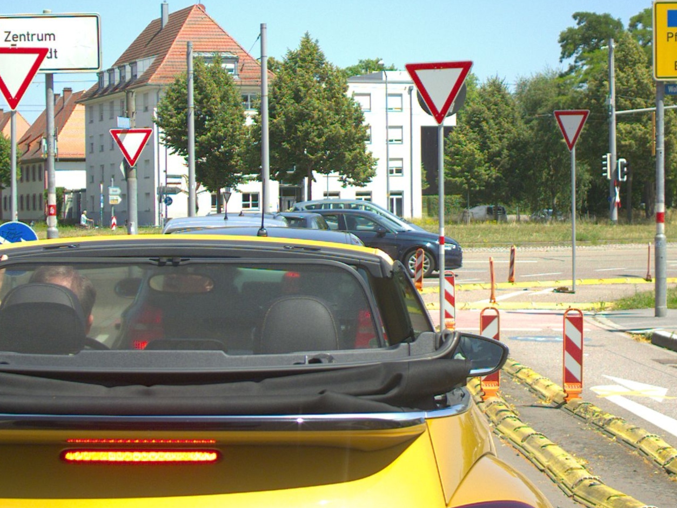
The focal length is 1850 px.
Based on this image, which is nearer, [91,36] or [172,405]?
[172,405]

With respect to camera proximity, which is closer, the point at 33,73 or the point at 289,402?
the point at 289,402

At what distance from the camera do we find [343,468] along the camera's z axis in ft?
11.2

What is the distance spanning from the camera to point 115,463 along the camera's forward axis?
3365mm

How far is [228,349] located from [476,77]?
1713cm

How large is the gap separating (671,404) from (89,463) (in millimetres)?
12239

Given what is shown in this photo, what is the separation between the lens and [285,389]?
3.85 meters

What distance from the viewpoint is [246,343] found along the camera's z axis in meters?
4.60

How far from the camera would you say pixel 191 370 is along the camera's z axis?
15.2 ft

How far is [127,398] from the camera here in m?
3.71

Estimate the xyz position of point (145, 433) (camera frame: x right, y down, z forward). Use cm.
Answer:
(-37, 34, 357)

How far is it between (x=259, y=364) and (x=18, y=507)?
49.9 inches

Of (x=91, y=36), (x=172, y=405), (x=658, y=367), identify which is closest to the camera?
(x=172, y=405)

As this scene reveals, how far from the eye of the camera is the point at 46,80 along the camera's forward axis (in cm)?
2124

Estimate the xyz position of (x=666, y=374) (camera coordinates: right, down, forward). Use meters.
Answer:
(3.13, 1.14, 17.82)

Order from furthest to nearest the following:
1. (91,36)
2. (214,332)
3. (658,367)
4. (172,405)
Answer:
1. (91,36)
2. (658,367)
3. (214,332)
4. (172,405)

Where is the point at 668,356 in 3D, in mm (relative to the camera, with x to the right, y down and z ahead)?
(3536, 1095, 20018)

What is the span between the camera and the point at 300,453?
335cm

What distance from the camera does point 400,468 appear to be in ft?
11.5

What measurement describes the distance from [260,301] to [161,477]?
1.23 meters

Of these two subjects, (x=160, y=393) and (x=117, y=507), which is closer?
(x=117, y=507)

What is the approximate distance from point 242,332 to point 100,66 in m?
21.3

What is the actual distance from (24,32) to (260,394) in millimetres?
22158
